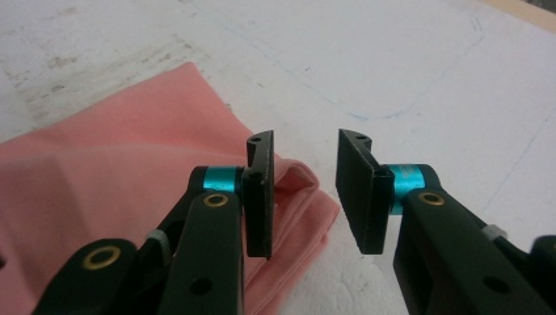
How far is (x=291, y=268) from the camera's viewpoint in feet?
0.45

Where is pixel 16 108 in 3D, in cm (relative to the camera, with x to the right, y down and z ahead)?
(-18.3, -3.4, 19.8)

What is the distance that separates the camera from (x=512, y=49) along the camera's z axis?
0.764 feet

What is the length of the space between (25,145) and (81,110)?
0.121ft

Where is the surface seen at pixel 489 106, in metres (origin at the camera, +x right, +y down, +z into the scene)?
(0.149, -0.035, 0.199)

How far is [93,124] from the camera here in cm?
18.2

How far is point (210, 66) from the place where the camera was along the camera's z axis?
222mm

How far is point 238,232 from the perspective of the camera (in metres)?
0.06

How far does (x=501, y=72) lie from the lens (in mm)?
218

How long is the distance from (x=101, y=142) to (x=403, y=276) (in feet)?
0.58

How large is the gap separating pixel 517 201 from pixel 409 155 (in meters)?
0.06

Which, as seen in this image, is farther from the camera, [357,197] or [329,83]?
[329,83]

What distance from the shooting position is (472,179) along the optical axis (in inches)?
6.62

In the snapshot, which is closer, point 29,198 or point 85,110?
point 29,198

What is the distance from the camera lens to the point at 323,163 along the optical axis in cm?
17.4

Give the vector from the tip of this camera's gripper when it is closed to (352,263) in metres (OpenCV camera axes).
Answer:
(0.029, 0.047, 0.031)

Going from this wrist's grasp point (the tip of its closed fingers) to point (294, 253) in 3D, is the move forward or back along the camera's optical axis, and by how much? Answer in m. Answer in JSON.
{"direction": "forward", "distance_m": 0.026}

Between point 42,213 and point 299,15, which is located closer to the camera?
point 42,213

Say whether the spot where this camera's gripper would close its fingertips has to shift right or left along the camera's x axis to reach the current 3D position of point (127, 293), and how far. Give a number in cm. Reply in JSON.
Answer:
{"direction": "left", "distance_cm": 3.6}

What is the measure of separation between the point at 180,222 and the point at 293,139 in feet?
0.39

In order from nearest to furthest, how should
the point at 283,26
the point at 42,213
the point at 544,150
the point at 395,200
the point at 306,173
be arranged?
the point at 395,200 < the point at 306,173 < the point at 42,213 < the point at 544,150 < the point at 283,26

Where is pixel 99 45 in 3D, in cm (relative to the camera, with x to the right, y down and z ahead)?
(-14.9, -9.3, 23.6)

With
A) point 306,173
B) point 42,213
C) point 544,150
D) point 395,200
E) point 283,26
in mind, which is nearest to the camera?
point 395,200

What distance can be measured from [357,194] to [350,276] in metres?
0.07

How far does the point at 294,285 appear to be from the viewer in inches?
5.41

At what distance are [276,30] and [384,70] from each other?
0.10 meters

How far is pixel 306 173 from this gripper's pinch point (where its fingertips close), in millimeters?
3
